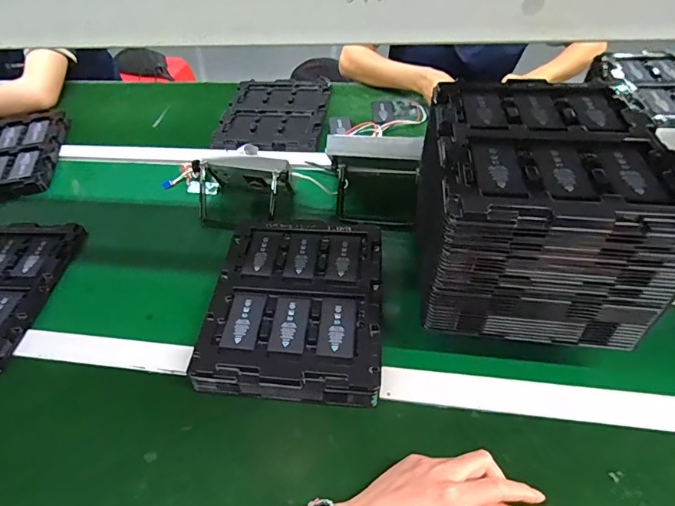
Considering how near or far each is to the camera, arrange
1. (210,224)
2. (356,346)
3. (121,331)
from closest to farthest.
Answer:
(356,346) < (121,331) < (210,224)

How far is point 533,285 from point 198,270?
45.1 cm

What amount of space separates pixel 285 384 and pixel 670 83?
955mm

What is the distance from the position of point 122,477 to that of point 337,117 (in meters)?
0.763

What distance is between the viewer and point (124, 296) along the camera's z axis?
63.5 centimetres

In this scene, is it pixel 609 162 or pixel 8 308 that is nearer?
pixel 609 162

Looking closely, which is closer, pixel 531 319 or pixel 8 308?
pixel 531 319

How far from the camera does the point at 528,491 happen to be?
40.7cm

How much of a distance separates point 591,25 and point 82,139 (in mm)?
1022

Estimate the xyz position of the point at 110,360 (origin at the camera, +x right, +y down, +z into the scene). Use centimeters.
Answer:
(-29.3, 13.9, 55.4)

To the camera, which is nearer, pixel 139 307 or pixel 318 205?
pixel 139 307

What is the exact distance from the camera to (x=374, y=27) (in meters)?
0.274

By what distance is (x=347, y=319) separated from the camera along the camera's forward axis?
1.846 ft

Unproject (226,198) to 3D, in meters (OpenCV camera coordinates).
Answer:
(-0.208, -0.102, 0.825)

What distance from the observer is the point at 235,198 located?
82.8 centimetres

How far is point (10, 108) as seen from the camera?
3.294 feet

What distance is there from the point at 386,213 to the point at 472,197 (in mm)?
395

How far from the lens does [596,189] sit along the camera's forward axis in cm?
43.2

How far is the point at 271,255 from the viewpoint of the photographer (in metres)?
0.641

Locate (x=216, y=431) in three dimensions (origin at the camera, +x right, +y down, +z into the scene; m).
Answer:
(-0.136, 0.201, 0.496)

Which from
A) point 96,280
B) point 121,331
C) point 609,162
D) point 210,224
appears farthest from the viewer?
point 210,224

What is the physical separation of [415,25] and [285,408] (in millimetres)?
410

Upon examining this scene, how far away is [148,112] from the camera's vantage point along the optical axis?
1025mm
